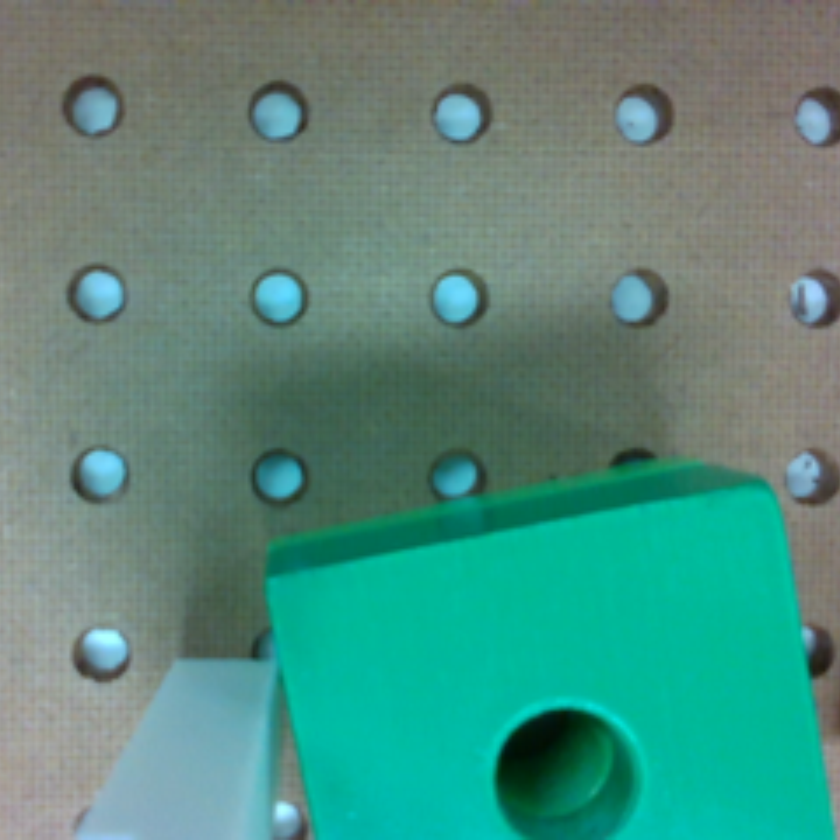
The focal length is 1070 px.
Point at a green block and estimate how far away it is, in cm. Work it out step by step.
Location: (561, 659)
Edges: (296, 723), (800, 639)
Size in the image = sqrt((800 - 296)^2 + (723 - 639)^2) = 511 px
Physical size ≈ 5.8 cm
Distance from the camera = focal length * physical size / size in the image = 1070 * 5.8 / 511 = 12.1 cm
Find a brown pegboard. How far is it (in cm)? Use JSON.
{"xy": [1, 197], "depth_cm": 14.8}
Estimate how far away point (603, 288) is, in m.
0.152
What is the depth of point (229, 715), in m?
0.128
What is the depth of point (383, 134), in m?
0.149
